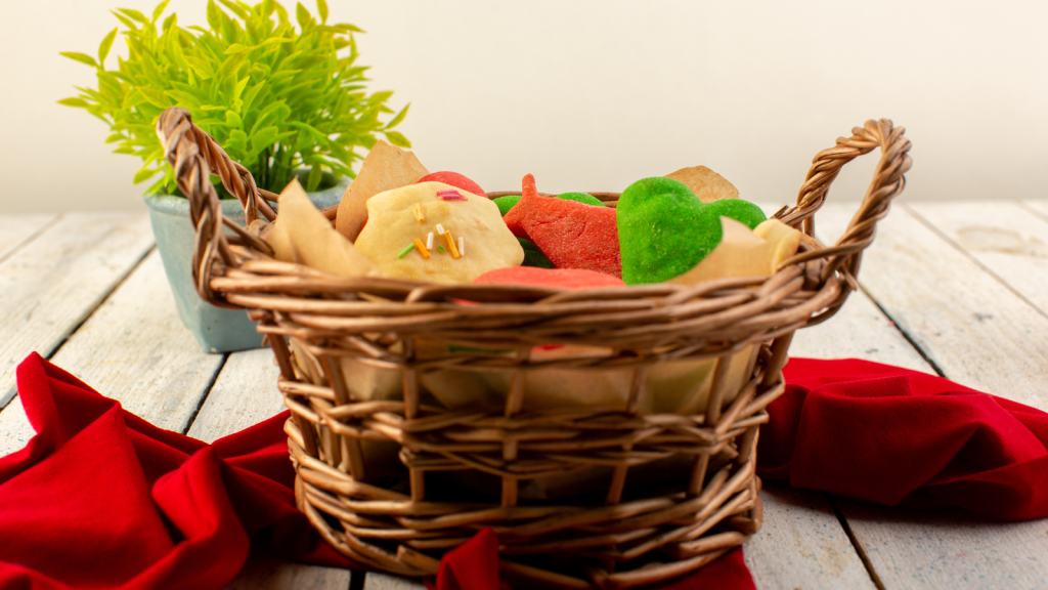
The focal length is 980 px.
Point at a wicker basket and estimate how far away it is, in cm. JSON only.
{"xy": [518, 433], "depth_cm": 28.7}
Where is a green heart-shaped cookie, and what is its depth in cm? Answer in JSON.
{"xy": [670, 227], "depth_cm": 36.6}
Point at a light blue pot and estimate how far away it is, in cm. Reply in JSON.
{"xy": [181, 278], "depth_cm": 53.5}
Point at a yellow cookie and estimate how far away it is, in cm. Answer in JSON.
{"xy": [448, 228], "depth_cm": 37.5}
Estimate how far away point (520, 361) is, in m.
0.273
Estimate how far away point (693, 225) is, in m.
0.368
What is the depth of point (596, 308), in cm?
26.5
